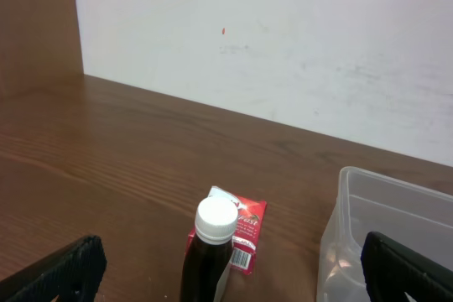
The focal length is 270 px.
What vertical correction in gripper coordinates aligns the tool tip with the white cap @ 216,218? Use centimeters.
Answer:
down: 5.1 centimeters
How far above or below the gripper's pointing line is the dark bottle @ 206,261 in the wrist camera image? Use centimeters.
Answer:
down: 8.4 centimeters
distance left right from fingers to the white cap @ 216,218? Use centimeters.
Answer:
left: 0.7 centimeters
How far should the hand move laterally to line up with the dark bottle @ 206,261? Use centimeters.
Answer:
left: 1.4 centimeters
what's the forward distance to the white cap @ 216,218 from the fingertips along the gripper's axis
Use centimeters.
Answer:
around 7.7 centimeters
